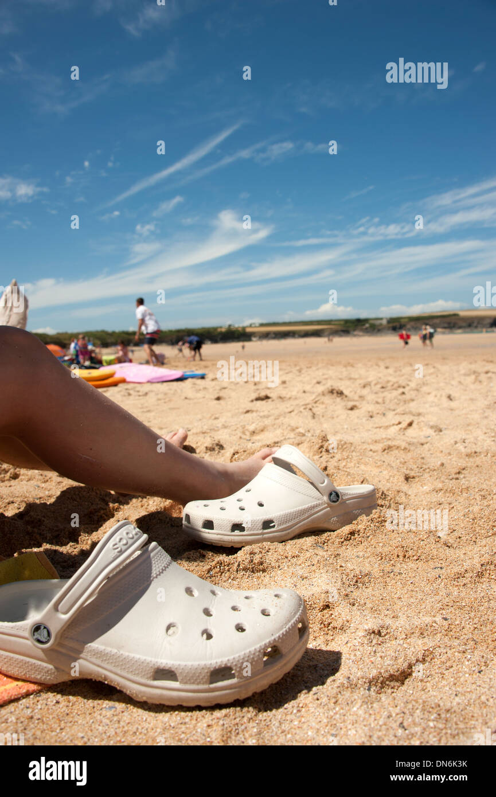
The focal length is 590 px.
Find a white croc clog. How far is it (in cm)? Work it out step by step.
Location: (278, 504)
Edges: (183, 523), (374, 487)
Apparent size = √((374 − 183)² + (523 − 487)²) = 194 px
Physical size ≈ 25.0 cm
Distance from the camera = focal length × physical size ÷ apparent size = 590 × 25.0 ÷ 194 = 76.0 cm
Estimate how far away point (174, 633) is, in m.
0.559
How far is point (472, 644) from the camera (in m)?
0.594
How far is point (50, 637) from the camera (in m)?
0.551
